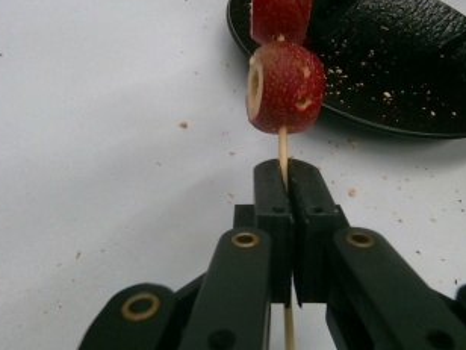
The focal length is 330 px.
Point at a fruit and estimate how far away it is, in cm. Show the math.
Position in the image: (286, 76)
Opposite edges: (285, 41), (285, 128)
Size in pixels = 128 - 41 = 87 px
Real size ≈ 2.3 cm
Distance from the camera = focal length · real size / size in pixels = 330 · 2.3 / 87 = 8.7 cm
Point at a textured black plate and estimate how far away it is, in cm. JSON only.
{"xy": [422, 75], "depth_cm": 23.3}
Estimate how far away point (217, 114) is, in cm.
19.1
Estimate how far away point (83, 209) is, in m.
0.143
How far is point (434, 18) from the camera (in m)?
0.275
